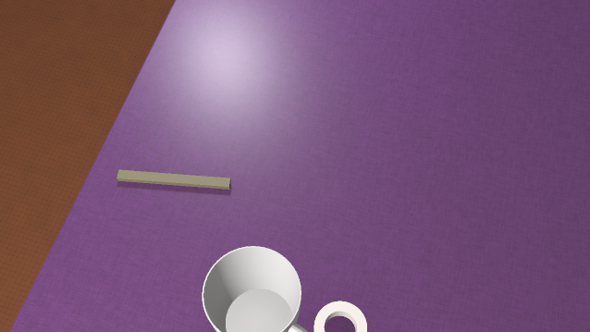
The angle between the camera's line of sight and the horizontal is 63°.
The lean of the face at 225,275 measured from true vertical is 4°.
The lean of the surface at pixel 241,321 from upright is 90°.
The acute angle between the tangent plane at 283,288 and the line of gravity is 6°.
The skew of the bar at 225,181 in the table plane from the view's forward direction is 83°.
